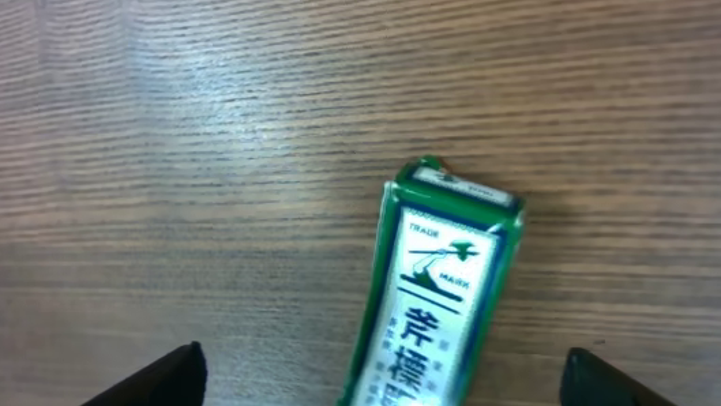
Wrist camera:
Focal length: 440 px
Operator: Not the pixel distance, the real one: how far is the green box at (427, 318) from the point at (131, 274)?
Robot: ~11.4 cm
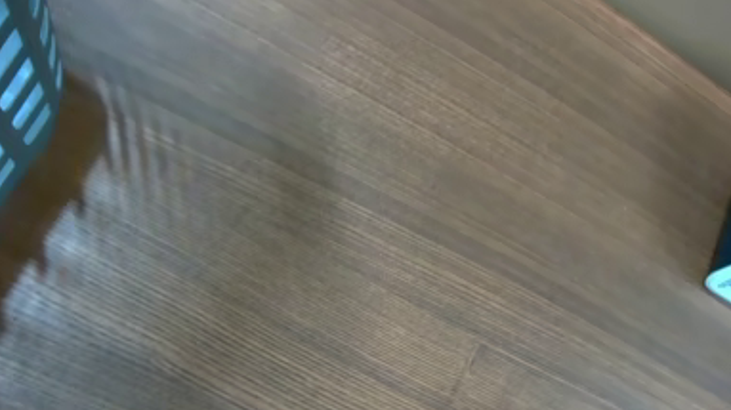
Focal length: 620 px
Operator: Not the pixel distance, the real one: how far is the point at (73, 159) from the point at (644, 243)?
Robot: ~36.7 cm
